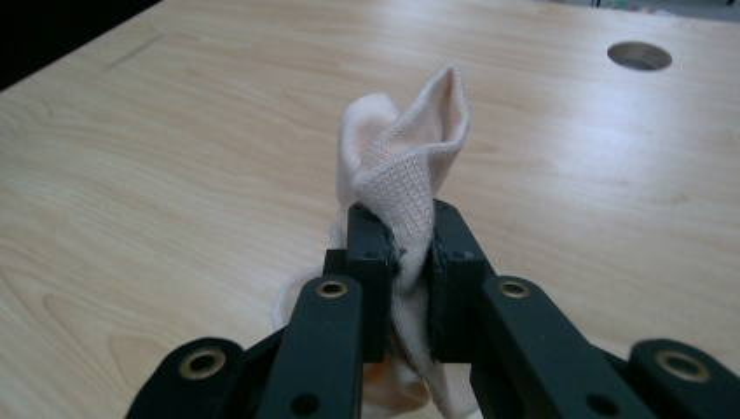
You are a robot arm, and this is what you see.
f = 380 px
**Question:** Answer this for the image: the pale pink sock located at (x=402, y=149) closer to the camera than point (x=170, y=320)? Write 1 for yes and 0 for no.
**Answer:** 1

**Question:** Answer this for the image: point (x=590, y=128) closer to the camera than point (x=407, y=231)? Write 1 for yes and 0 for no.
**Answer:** 0

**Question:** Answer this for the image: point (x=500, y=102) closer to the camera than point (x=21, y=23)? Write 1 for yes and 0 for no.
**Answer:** 1

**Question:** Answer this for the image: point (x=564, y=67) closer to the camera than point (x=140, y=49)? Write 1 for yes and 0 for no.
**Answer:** 1

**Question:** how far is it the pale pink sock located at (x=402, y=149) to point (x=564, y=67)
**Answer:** 304mm

